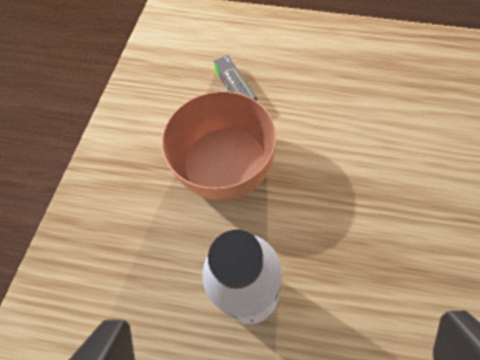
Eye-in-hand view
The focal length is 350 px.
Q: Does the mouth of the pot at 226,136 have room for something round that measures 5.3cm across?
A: Yep
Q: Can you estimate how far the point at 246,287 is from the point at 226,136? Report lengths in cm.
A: 22.8cm
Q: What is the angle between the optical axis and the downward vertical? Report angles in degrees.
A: 25°
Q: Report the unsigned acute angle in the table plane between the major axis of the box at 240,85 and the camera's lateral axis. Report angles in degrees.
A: 63°
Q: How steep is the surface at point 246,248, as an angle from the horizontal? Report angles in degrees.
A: 0°
